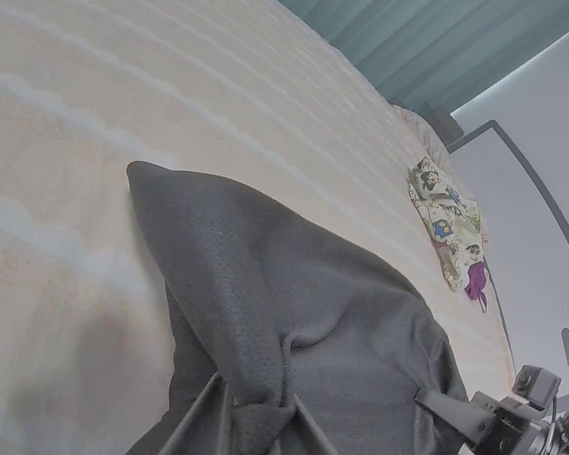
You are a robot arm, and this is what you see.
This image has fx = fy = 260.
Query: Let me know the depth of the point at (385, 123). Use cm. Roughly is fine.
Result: approximately 80 cm
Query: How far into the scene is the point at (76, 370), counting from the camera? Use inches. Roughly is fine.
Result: approximately 3 in
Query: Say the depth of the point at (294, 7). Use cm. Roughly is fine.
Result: approximately 115 cm
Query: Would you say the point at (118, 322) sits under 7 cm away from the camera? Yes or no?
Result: no
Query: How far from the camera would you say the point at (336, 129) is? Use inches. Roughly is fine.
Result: approximately 16 in
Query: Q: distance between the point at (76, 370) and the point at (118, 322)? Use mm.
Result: approximately 27 mm
